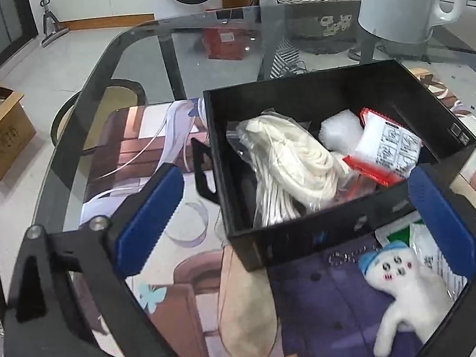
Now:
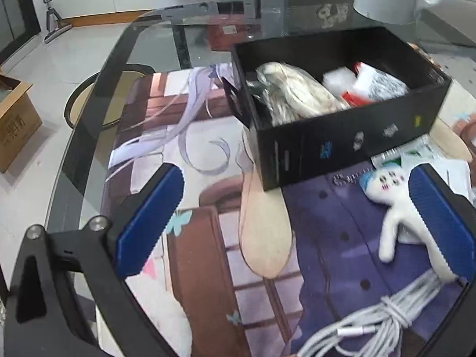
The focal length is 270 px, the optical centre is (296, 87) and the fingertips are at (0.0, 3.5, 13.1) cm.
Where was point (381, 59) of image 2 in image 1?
[392, 102]
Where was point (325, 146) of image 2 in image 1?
[319, 234]
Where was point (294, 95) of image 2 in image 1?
[280, 168]
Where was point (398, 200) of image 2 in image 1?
[402, 293]
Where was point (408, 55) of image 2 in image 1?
[424, 102]
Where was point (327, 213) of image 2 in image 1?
[319, 298]
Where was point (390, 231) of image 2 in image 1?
[389, 330]
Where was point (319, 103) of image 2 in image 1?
[313, 176]
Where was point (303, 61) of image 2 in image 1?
[295, 107]
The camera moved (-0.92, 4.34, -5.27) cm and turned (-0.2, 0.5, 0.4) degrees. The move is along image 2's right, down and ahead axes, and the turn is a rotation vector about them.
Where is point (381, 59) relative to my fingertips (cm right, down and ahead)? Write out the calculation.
Same point in image 1: (392, 102)
Lens distortion: small
With the camera's turn undone = (392, 102) rotated by (0.2, -0.5, -0.4) degrees = (389, 100)
Parallax in y = 100 - 59 = 41 px
Pixels from centre = 100 - 87 = 13 px
Depth = (focal length * move down - pixels from centre * move ahead) / parallax = (270 * 4.34 - 13 * (-5.27)) / 41 = (1171.8 - (-68.51)) / 41 = 1240.31 / 41 = 30.3 cm
Right of the camera: about 9.9 cm
Down from the camera: about -3.2 cm
From the fingertips = (right, down, depth) - fingertips = (9.9, -3.2, 30.3) - (0.0, 3.5, 13.1) = (9.9, -6.7, 17.2) cm
Is that point where the fingertips would close? no
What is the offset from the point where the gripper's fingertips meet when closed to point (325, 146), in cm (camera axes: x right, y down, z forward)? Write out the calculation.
Same point in image 1: (319, 234)
Lens distortion: too large to triangulate
Depth: about 19.6 cm
Right of the camera: about 2.2 cm
Down from the camera: about 4.4 cm
From the fingertips = (right, down, depth) - fingertips = (2.2, 4.4, 19.6) - (0.0, 3.5, 13.1) = (2.2, 0.9, 6.5) cm
Is that point where the fingertips would close? no
